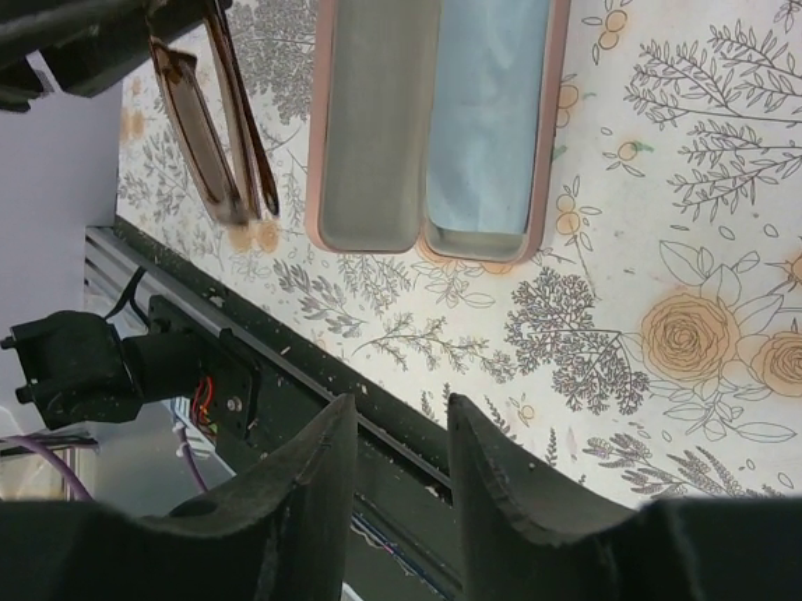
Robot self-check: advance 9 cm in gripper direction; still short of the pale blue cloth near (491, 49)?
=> yep
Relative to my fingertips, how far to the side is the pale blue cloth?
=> In the left-right direction, the pale blue cloth is displaced from the claw by 4.8 cm right.
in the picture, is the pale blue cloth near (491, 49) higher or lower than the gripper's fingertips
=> The pale blue cloth near (491, 49) is higher in the picture.
